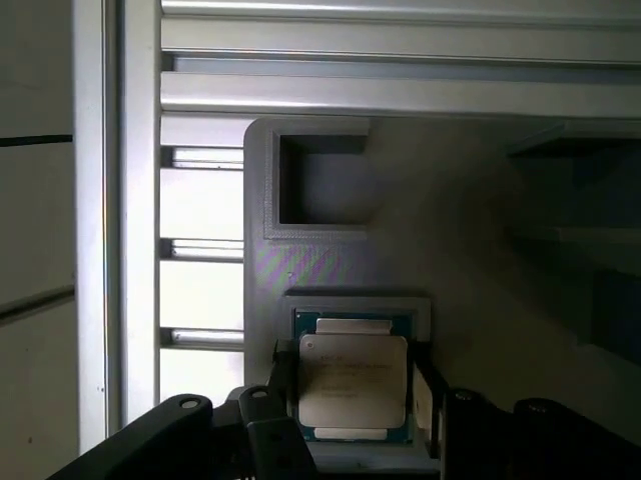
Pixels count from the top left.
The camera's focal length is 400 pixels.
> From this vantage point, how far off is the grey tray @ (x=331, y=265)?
The estimated depth of the grey tray @ (x=331, y=265) from the camera is 6.4 in.
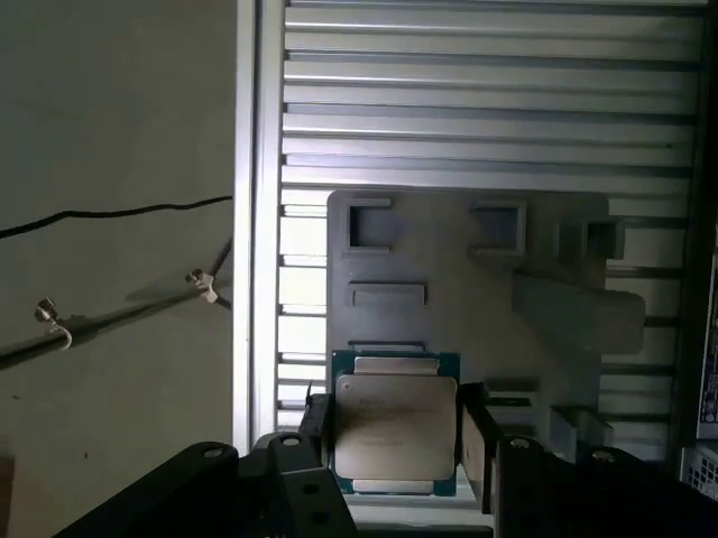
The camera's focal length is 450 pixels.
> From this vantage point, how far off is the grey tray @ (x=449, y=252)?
The estimated depth of the grey tray @ (x=449, y=252) from the camera is 13.5 in.
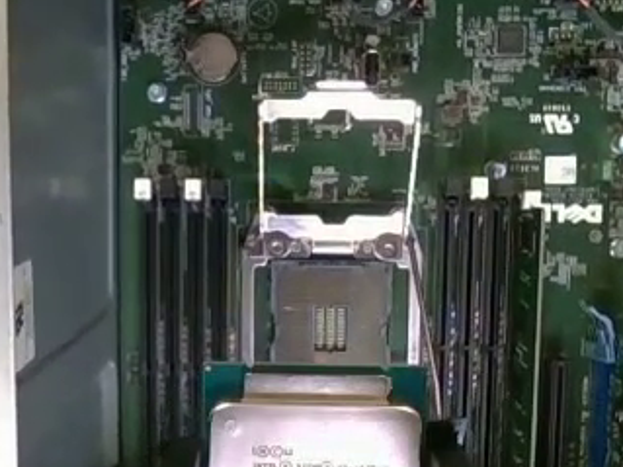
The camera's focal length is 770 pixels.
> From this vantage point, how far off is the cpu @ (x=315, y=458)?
The estimated depth of the cpu @ (x=315, y=458) from the camera is 7.1 in.
